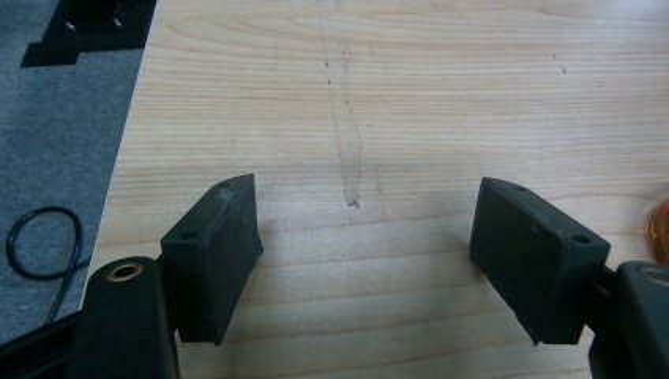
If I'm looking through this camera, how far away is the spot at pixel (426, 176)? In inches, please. 4.8
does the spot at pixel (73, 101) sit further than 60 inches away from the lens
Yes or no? no
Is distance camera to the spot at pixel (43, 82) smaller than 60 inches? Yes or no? yes
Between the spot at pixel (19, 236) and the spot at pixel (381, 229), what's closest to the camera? spot at pixel (381, 229)
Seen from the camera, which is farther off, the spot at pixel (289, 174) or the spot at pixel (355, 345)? spot at pixel (289, 174)
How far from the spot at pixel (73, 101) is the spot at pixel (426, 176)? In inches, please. 43.7
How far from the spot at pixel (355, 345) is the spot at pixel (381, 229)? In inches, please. 1.4
